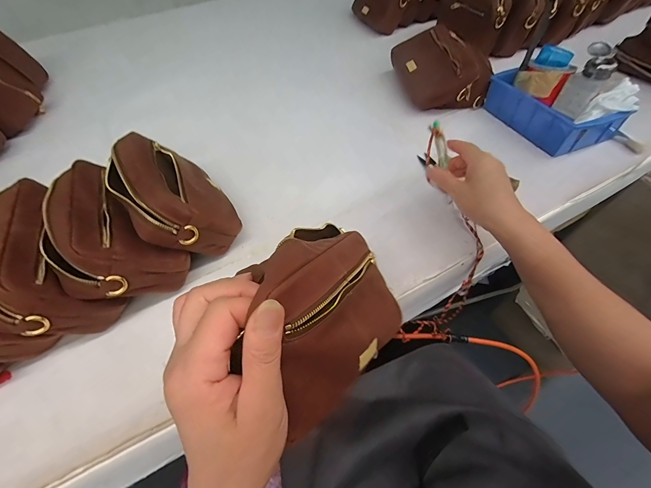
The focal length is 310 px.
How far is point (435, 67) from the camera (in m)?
0.582
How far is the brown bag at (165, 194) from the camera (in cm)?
40.9
